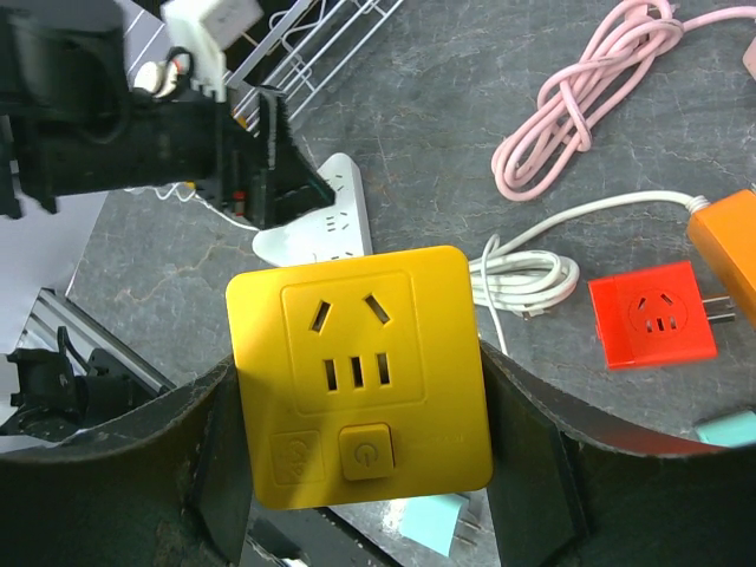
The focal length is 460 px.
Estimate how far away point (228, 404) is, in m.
0.105
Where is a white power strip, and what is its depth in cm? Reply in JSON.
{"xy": [334, 233], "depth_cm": 44.1}
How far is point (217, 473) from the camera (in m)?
0.098
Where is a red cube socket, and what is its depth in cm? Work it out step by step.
Pixel: (652, 324)
Edge pixels: (643, 269), (661, 364)
Apparent size = sqrt((661 - 643)^2 + (364 - 269)^2) = 97 px
Actual size: about 5.9 cm
Depth = focal length * actual size / apparent size = 460 * 5.9 / 97 = 28.0 cm
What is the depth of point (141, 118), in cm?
29.6
